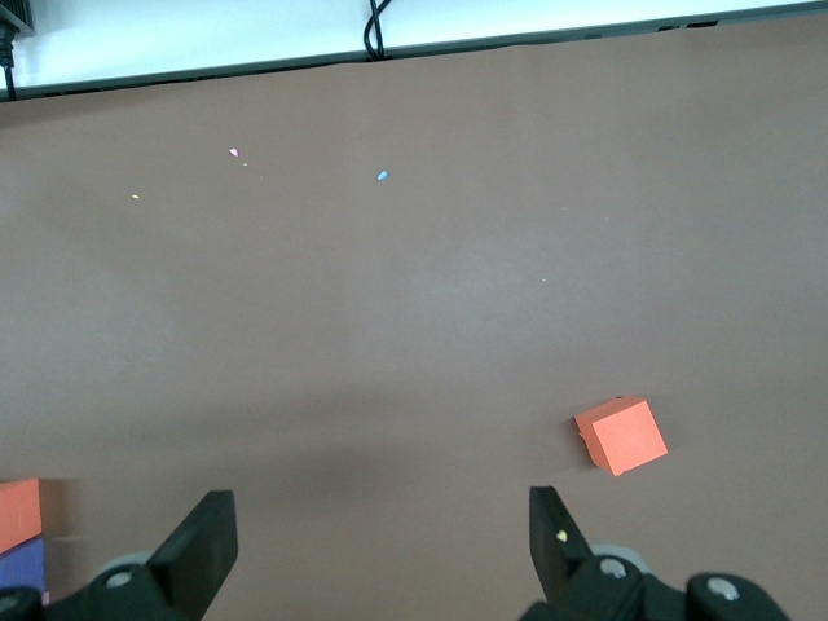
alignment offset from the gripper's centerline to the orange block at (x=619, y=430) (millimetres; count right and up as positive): 220, -100
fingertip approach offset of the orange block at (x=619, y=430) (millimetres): 334
